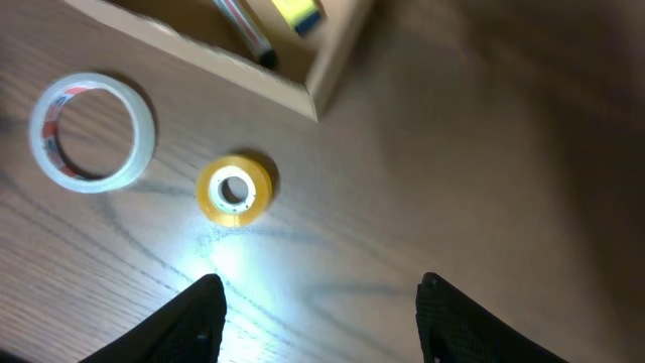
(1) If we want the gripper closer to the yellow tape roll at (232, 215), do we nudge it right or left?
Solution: Left
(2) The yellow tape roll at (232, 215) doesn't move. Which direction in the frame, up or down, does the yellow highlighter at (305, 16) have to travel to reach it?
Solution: Down
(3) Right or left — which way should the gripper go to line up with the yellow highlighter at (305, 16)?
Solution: Left
